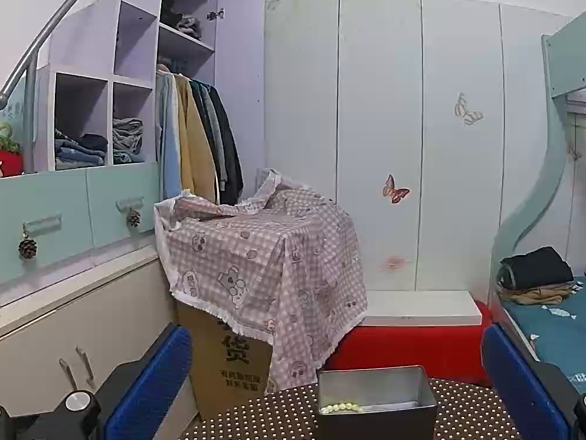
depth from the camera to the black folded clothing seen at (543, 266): 143.4 centimetres
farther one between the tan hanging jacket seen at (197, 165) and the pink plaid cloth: the tan hanging jacket
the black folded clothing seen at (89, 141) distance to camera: 91.2 centimetres
